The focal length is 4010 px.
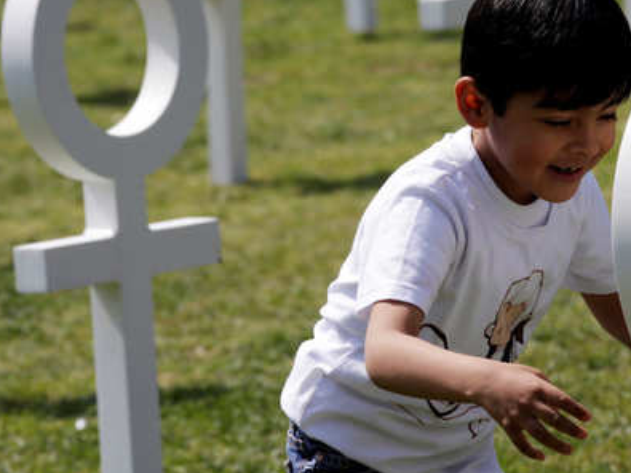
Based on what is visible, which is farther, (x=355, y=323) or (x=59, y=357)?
(x=59, y=357)

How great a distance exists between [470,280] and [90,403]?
5.79 m

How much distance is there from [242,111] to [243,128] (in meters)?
0.14

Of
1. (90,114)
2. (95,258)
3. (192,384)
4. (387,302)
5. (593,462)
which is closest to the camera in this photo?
(387,302)

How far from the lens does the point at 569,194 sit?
5.85 m

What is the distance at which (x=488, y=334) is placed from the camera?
6.13m

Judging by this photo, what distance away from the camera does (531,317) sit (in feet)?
20.6

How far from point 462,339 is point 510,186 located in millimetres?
250

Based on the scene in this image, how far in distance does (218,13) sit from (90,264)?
323 inches

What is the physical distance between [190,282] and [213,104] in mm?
2571

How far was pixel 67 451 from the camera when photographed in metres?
10.9

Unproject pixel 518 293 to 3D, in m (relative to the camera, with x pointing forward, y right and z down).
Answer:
(6.12, 0.31, 0.09)

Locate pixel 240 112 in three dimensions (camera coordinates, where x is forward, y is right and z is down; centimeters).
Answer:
(1661, -31, -51)

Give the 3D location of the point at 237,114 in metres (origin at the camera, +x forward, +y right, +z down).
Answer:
(16.58, -0.32, -0.51)

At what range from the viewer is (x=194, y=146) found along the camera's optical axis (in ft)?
60.3

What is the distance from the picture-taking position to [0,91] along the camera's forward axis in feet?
70.2

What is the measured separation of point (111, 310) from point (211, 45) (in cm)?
778

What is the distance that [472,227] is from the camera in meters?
5.92

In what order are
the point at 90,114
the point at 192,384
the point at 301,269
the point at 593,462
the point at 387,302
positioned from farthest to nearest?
the point at 90,114, the point at 301,269, the point at 192,384, the point at 593,462, the point at 387,302

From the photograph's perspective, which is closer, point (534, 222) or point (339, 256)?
point (534, 222)

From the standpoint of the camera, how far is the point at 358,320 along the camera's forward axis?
20.4 ft

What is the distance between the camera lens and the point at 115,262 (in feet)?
27.1

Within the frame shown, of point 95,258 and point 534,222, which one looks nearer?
point 534,222
